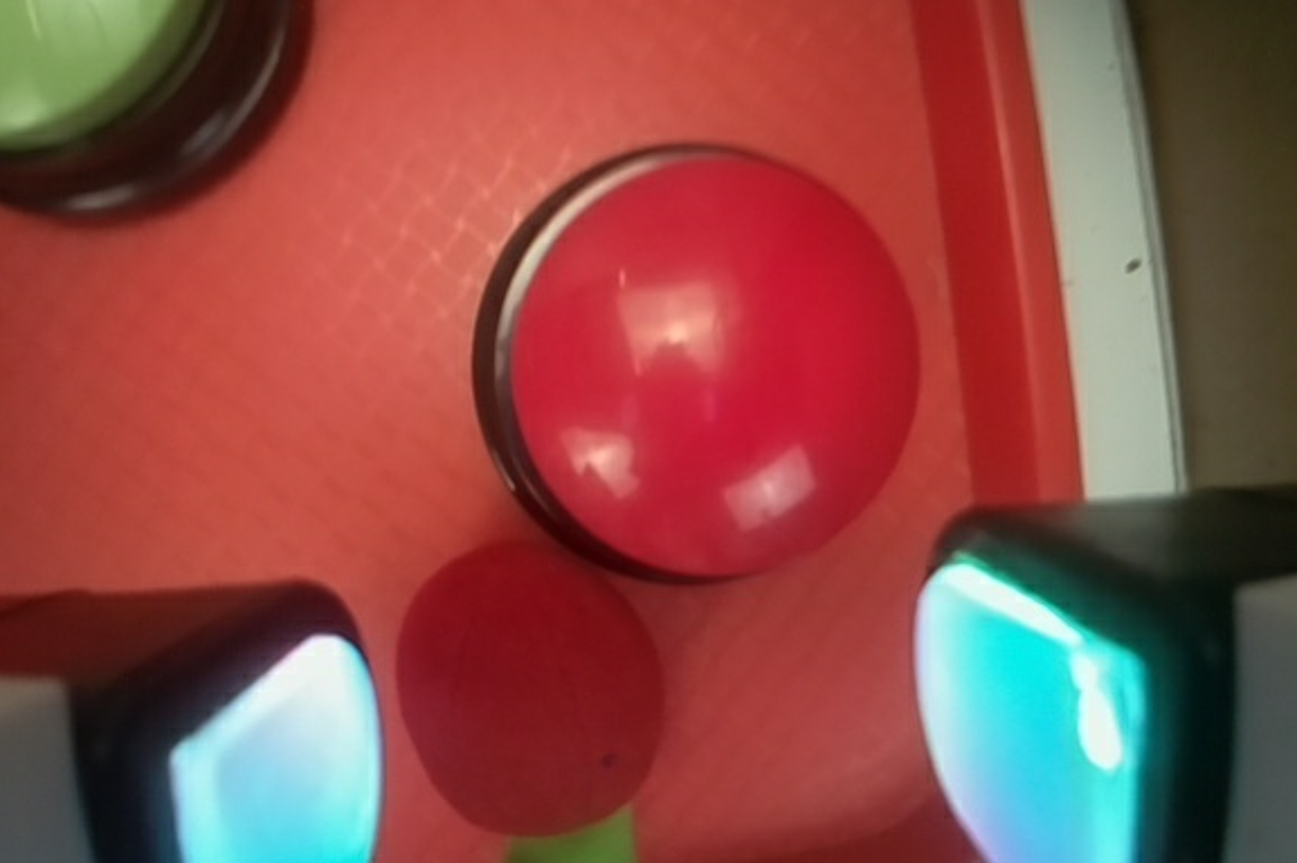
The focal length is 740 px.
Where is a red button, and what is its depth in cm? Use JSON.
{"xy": [706, 358], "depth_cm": 11.8}
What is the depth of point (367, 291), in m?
0.152
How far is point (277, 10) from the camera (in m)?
0.138
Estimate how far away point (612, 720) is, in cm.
11.9
